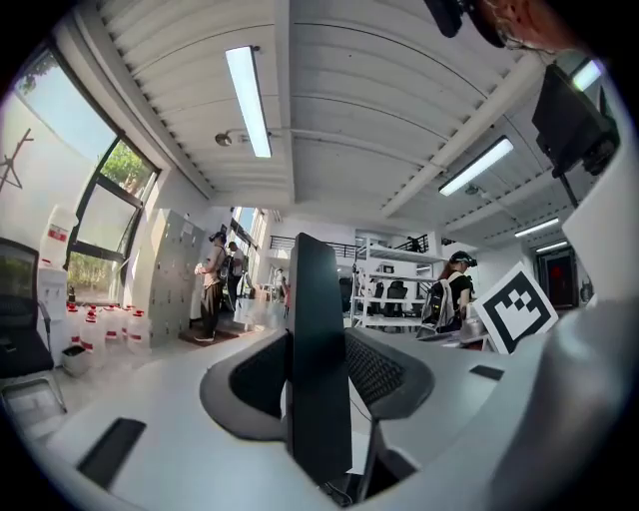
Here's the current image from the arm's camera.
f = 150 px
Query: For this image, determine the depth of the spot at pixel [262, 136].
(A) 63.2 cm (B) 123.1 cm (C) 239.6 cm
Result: B
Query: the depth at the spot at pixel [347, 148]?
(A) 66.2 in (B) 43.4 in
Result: A
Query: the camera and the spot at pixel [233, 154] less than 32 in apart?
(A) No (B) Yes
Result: A
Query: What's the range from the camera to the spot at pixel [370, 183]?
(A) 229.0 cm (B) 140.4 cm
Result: A
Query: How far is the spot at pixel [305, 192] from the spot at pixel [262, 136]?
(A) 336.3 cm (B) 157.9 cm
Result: B
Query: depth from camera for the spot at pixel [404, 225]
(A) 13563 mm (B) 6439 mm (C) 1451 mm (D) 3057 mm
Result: D
